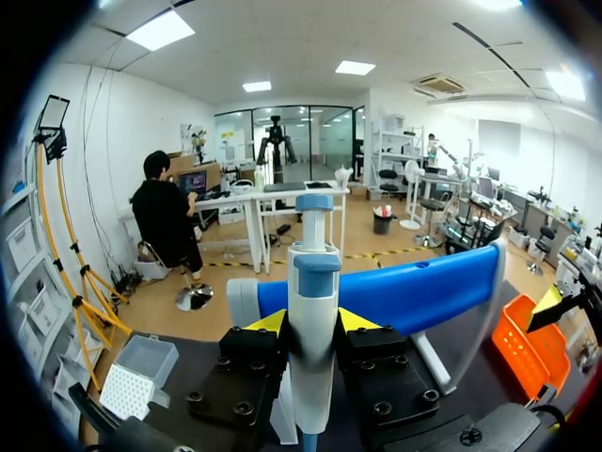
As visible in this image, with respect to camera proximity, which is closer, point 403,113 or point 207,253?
point 207,253

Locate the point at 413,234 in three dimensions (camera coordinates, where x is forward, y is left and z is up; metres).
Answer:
(2.521, -1.431, 0.012)

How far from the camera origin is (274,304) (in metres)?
0.129

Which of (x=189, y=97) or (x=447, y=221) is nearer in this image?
(x=447, y=221)

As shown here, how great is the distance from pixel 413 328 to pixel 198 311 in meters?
1.668

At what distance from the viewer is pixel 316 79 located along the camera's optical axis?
3281 millimetres

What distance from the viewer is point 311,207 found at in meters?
0.094

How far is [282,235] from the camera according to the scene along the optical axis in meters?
2.595

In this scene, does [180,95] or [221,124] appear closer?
[180,95]

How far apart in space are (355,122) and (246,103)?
3.078 meters

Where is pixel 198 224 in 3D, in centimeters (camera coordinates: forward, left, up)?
(264.7, 165.9, 16.7)

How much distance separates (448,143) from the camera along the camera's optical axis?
4031 millimetres

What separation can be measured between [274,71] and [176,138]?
7.200 feet

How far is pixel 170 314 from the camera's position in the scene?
1288 mm

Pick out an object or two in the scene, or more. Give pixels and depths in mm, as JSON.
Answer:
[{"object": "white-and-blue plastic pipette", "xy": [312, 254], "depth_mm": 92}]

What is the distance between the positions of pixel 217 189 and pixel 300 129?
316.9 cm

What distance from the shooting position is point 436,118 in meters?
3.752

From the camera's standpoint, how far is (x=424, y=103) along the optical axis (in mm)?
3584
